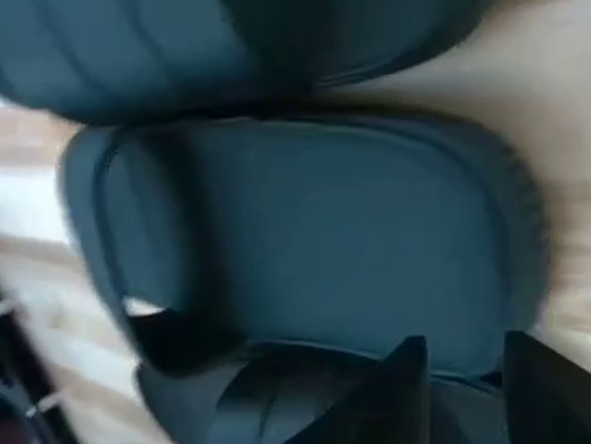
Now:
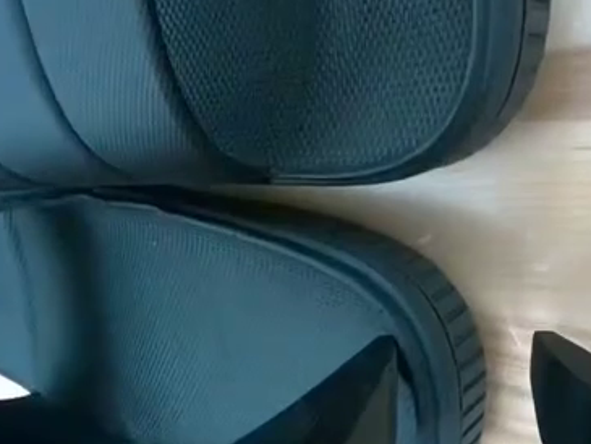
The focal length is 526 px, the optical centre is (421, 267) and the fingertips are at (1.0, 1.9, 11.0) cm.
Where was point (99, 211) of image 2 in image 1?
[201, 132]
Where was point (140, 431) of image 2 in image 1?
[256, 325]
